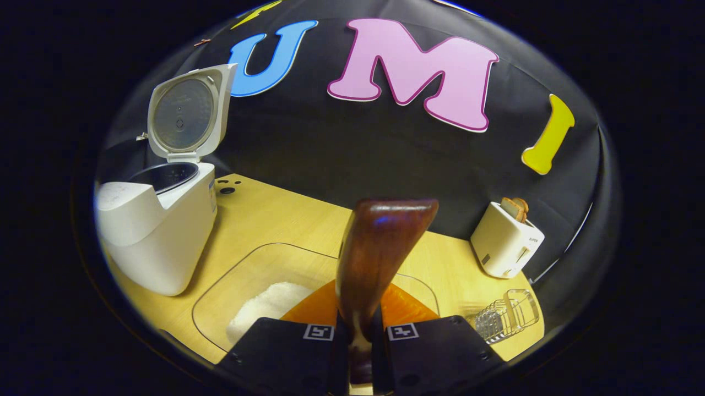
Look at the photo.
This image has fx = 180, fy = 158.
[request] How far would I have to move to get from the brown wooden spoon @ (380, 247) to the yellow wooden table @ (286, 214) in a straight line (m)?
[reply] about 0.431 m
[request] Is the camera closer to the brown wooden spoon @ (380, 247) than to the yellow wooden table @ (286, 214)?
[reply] yes
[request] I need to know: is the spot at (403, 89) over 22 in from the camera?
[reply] no
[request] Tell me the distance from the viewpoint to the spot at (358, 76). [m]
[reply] about 0.275 m
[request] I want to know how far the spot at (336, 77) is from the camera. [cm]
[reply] about 28.7 cm
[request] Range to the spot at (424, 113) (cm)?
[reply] about 30.3 cm
